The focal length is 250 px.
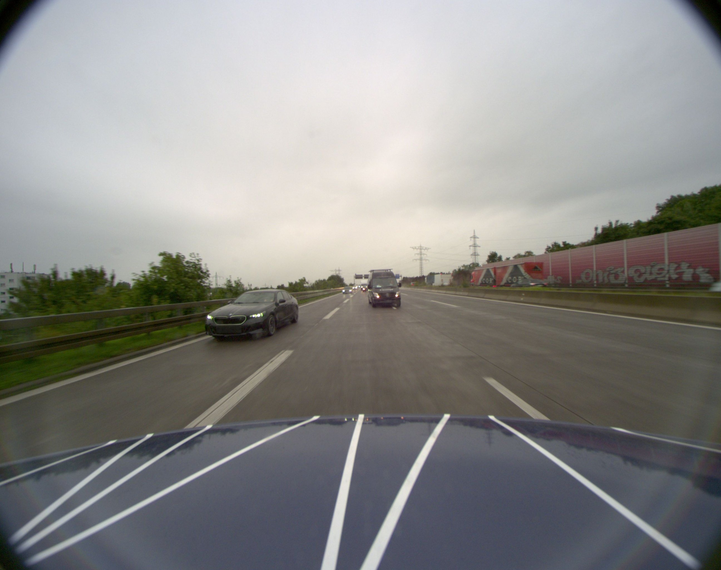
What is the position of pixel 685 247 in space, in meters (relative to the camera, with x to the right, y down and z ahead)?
(31.20, -3.94, 24.40)

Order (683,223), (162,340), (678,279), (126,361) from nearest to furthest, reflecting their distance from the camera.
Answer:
(126,361) < (162,340) < (678,279) < (683,223)

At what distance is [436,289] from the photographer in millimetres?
37363

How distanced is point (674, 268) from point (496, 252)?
175 feet

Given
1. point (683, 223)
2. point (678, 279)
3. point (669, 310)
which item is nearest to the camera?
point (669, 310)

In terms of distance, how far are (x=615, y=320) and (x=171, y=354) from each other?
48.9ft

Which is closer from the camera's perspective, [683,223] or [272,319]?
[272,319]

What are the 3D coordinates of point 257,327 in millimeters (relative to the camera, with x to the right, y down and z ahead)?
(-3158, 1209, 7674)

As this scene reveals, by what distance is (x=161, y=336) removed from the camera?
8.00 meters

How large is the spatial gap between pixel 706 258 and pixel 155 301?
144 ft

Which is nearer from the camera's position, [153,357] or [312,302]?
[153,357]

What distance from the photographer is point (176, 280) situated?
1469 centimetres

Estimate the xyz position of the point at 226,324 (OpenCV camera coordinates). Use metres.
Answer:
(-3.97, 1.06, 7.44)

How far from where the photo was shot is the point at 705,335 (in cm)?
677

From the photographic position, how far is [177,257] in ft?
51.9

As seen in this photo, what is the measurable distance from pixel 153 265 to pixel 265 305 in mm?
8663

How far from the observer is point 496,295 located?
67.6ft

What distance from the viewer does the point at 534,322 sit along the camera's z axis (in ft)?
32.0

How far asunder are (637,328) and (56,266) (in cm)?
2940

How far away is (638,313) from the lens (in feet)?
32.3

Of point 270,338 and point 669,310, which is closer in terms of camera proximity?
point 270,338

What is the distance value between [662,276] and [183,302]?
4361 centimetres

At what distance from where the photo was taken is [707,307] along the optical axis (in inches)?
313
